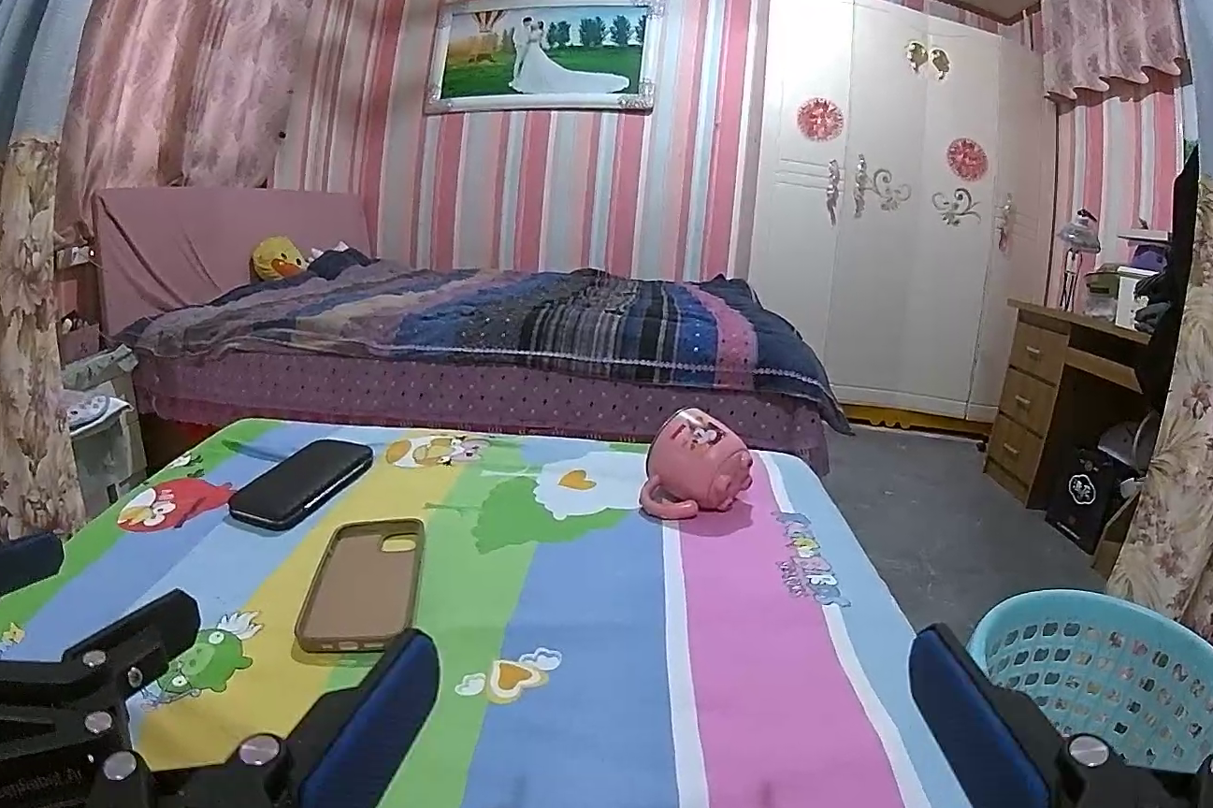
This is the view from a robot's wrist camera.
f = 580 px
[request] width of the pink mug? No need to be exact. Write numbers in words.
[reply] nine centimetres
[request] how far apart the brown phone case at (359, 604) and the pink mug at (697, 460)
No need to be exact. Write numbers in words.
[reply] twenty-nine centimetres
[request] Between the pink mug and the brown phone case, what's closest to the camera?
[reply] the brown phone case
